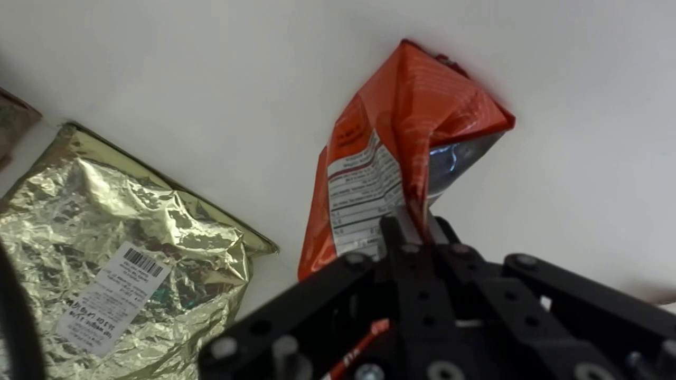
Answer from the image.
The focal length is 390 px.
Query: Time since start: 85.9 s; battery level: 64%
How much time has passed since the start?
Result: 85.9 s
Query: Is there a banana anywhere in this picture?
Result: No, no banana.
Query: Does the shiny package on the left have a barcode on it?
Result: Yes, there is a barcode on its white label.
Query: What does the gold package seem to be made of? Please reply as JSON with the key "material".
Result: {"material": "foil"}
Query: In this image, which is closer: the pale counter at (211,63) or the red-orange food packet at (365,180)?
Result: the red-orange food packet
